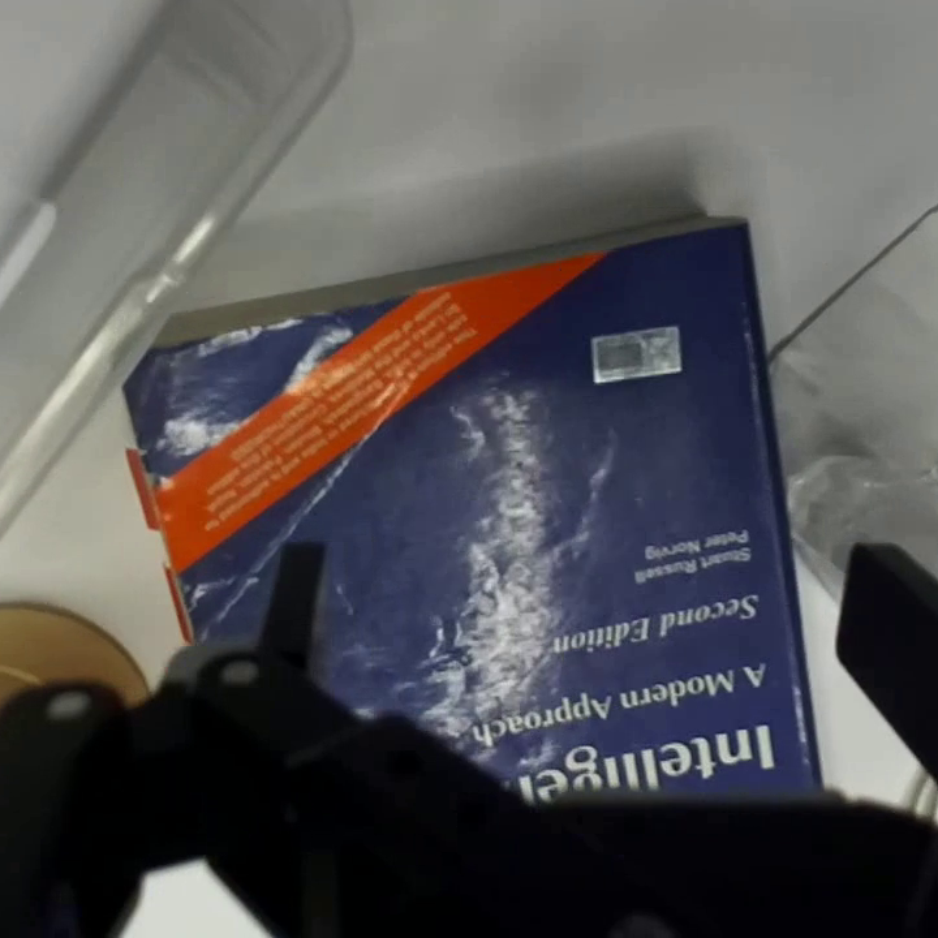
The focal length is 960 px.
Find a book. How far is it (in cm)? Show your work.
Pixel: (498, 494)
Edges: (170, 585), (784, 502)
Size in the image = √((784 - 170)² + (585 - 502)²) = 620 px
Physical size ≈ 18.8 cm
Distance = focal length × physical size / size in the image = 960 × 18.8 / 620 = 29.1 cm
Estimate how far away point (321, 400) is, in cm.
27.8
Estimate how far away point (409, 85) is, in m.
0.291
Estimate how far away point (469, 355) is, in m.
0.278
